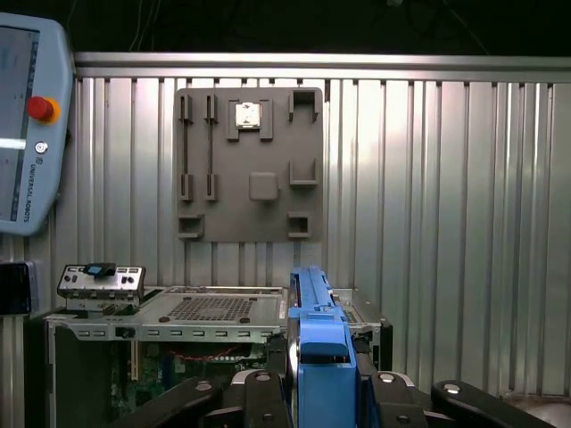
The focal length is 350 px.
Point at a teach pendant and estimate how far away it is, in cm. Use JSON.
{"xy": [31, 134], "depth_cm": 47.2}
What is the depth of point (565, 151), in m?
0.50
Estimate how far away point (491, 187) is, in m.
0.51
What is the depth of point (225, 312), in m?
0.38
